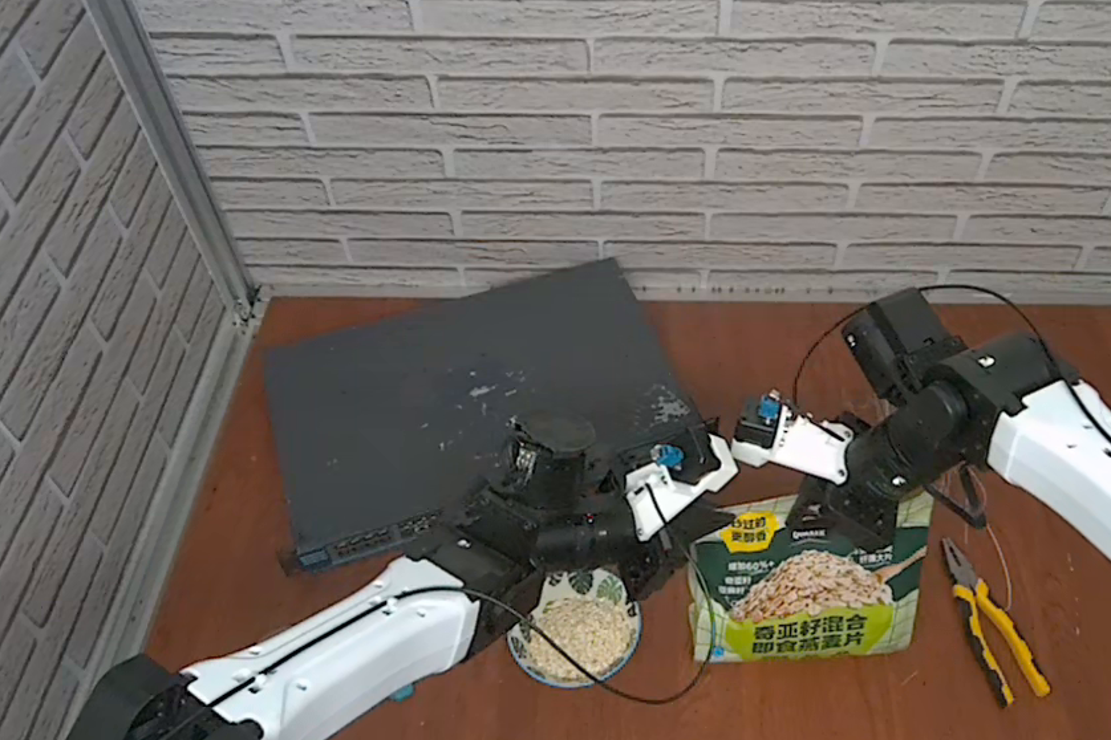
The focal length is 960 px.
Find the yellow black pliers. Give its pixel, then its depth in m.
(974, 597), 0.954 m
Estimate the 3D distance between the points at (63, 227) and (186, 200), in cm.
22.8
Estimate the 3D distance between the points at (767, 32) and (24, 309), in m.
0.748
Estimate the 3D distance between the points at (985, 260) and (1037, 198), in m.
0.103
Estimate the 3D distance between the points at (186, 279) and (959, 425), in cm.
94.1
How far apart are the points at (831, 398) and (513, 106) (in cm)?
49.3
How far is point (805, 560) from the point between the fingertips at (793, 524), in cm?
4.5
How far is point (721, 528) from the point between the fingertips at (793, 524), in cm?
6.5
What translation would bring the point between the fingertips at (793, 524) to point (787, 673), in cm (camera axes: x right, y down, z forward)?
0.8, 15.4, 9.0
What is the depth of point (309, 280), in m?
1.262
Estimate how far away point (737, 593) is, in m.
0.840
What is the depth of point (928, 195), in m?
1.153
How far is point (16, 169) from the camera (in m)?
0.825
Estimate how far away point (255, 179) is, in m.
1.139
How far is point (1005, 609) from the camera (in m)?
0.957
